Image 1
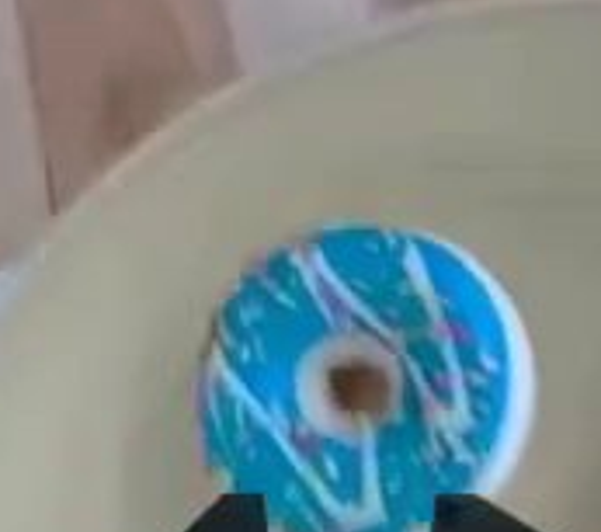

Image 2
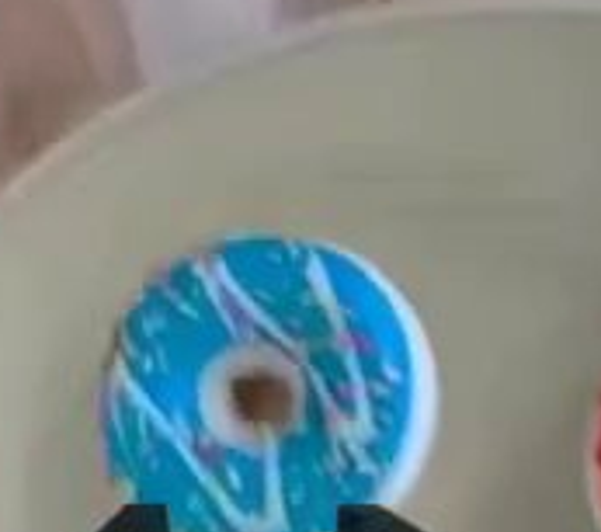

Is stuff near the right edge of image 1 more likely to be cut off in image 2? no
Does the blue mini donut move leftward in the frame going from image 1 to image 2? yes
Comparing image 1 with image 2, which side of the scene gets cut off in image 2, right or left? left
